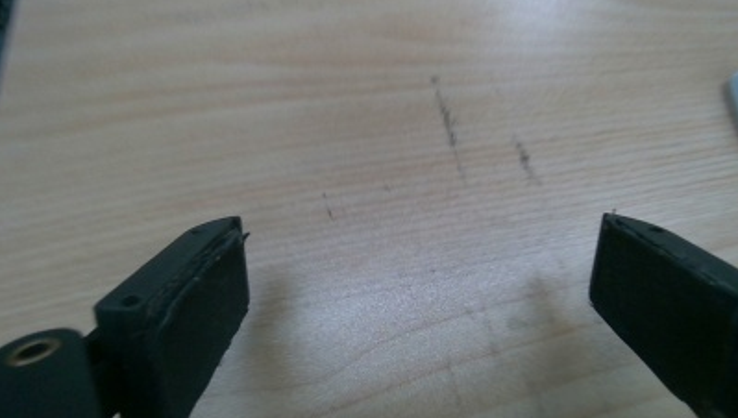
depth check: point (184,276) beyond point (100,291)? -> nope
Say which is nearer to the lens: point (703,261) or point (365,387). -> point (703,261)
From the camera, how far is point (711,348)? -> roughly 6.3 centimeters
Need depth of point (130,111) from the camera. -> roughly 13.9 centimeters
